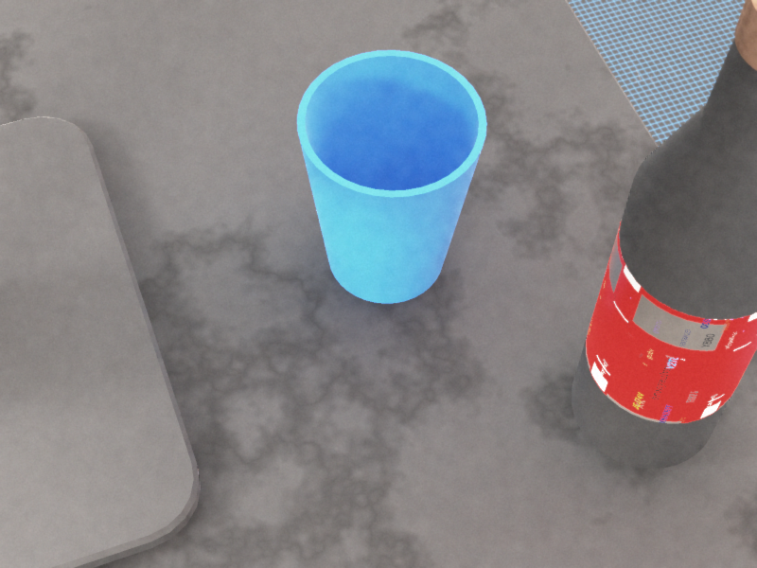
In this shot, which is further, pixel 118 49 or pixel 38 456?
pixel 118 49

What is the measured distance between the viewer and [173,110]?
2.059ft

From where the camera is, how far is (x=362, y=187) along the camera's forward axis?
491mm

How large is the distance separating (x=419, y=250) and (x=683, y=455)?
5.24 inches

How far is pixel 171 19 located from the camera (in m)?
0.659

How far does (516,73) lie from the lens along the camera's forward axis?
645 mm

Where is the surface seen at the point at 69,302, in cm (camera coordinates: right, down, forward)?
(-13.0, 0.8, 55.7)

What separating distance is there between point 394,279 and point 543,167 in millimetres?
107

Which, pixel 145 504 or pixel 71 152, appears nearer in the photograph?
pixel 145 504

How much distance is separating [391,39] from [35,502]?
28.7 cm

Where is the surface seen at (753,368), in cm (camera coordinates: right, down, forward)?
(15.8, 3.6, 55.8)

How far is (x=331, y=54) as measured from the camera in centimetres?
64.9

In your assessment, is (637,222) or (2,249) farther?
(2,249)

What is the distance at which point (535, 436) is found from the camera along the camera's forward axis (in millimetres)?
538

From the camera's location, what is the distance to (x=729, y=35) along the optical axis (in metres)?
1.642

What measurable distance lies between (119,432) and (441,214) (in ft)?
0.503

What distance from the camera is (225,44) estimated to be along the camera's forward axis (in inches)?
25.64

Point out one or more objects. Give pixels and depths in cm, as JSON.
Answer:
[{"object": "cup", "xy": [390, 148], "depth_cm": 56.6}]
